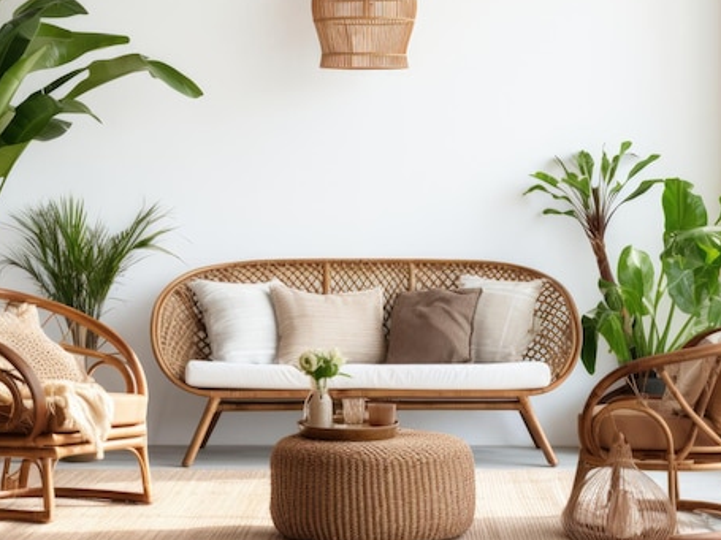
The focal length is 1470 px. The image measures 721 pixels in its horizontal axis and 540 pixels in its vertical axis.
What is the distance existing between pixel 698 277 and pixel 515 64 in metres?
1.58

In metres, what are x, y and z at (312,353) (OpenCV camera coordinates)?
(-0.16, 0.29, 5.08)

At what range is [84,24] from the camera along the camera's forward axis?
7.33m

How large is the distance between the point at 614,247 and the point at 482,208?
690 mm

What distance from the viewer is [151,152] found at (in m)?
7.34

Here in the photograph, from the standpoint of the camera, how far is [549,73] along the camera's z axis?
736cm

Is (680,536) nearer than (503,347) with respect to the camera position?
Yes

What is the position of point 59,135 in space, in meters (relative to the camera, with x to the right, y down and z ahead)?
(-1.36, -0.61, 6.64)

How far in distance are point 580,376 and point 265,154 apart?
1.93 meters

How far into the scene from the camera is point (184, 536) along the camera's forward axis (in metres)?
4.98

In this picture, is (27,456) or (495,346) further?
(495,346)

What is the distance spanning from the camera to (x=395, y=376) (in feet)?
21.4

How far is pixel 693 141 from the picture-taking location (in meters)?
7.35

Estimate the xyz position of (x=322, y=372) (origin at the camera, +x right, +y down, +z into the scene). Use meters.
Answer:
(-0.13, 0.35, 5.03)

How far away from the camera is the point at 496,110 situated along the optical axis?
7.37 m

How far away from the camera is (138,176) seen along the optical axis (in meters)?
7.33

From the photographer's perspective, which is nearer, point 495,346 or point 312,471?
point 312,471

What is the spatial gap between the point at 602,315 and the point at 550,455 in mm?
684

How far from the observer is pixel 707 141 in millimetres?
7341

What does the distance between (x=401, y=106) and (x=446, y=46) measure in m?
0.37

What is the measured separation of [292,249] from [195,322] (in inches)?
25.1
